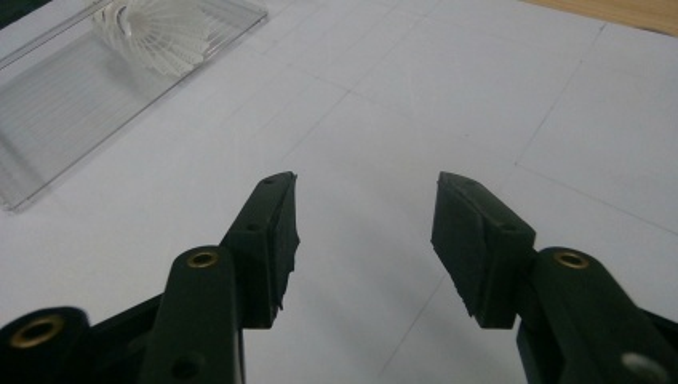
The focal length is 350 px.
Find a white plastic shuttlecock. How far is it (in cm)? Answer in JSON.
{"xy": [154, 29], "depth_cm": 28.9}
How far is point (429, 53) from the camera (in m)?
0.259
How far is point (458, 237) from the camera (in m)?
0.087
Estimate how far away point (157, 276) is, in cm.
19.1
